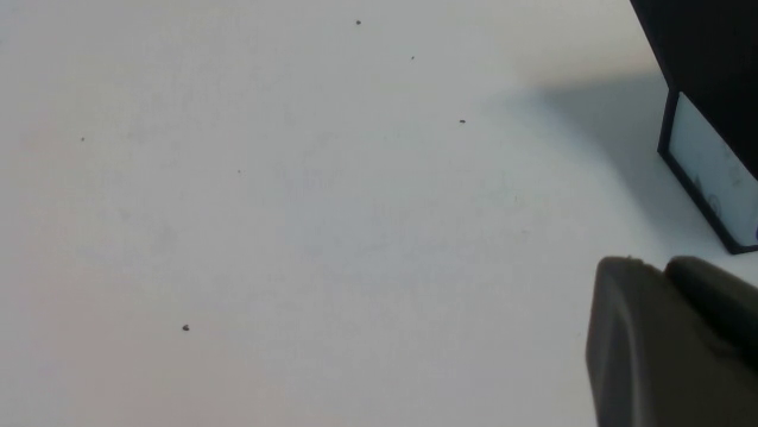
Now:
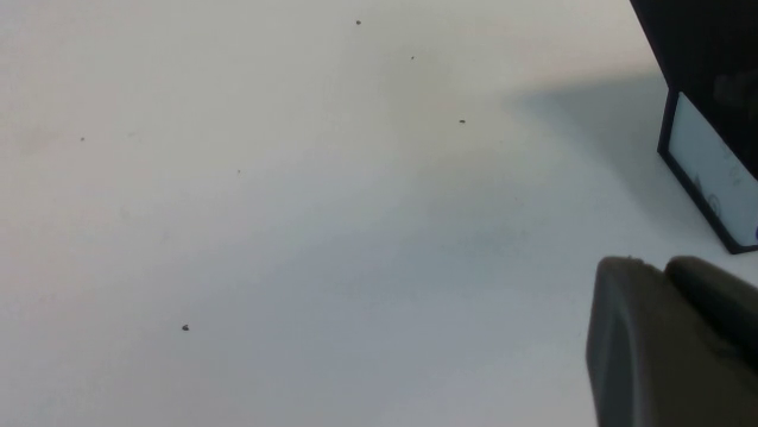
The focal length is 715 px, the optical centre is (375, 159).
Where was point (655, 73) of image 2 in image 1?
[655, 73]
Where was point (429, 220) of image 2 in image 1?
[429, 221]
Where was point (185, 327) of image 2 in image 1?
[185, 327]
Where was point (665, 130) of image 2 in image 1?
[666, 130]
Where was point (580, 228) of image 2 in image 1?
[580, 229]
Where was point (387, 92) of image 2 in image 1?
[387, 92]
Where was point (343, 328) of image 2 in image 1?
[343, 329]
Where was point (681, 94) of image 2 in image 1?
[681, 94]
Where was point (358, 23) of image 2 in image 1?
[357, 23]
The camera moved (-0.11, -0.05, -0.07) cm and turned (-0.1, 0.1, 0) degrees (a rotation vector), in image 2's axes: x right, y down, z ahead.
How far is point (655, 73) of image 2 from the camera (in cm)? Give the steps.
Same point in image 1: (655, 73)
Lens distortion: small
Without the rotation = (655, 73) rotated by (0.1, -0.1, 0) degrees = (654, 72)
Disparity in x = 654 - 655 = -1 px, too small to triangulate
Depth by eye ≈ 40.9 cm
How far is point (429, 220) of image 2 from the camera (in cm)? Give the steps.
Same point in image 1: (429, 221)
Lens distortion: small
Without the rotation = (429, 221) rotated by (0.1, -0.1, 0) degrees = (428, 220)
Disparity in x = 428 - 429 = -1 px, too small to triangulate
Depth by eye ≈ 34.9 cm
